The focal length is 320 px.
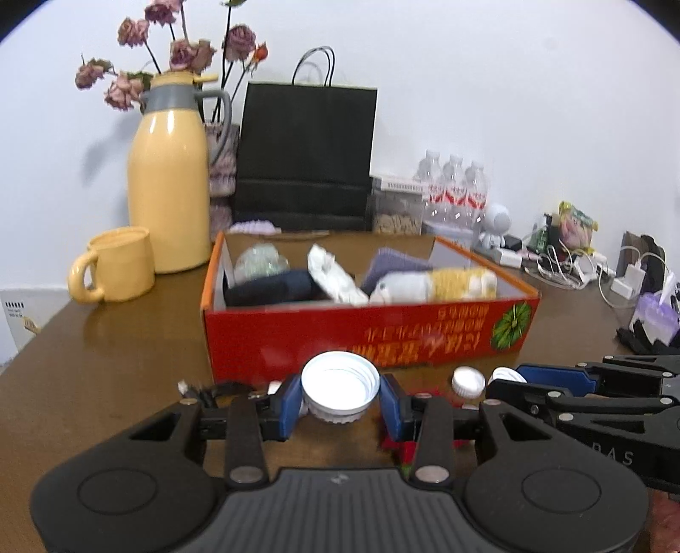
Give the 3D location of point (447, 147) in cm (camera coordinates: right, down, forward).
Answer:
(25.4, -37.9, 65.5)

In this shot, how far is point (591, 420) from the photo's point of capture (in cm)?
9.7

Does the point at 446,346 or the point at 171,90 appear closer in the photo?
the point at 446,346

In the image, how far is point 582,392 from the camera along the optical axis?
0.169 metres

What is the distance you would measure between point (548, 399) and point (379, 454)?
0.365 feet

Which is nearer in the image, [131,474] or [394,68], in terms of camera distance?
[131,474]

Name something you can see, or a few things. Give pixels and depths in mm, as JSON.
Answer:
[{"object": "red box", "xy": [370, 331], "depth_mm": 237}, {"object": "wide white lid", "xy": [340, 389], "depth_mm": 146}, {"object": "table", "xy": [106, 382], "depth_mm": 210}]

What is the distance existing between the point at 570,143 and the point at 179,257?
104.3 cm

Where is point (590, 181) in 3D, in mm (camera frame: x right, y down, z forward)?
(804, -405, 718)

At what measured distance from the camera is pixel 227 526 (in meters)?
0.043

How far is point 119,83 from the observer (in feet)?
1.028

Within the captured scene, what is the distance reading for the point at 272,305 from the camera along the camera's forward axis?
0.898ft

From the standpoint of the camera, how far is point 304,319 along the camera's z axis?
0.215 metres

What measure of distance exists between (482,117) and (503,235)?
0.323 m

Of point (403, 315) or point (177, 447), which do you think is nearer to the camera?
point (177, 447)

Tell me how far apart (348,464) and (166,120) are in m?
0.474

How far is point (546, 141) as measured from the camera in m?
0.656

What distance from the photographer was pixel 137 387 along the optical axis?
214mm
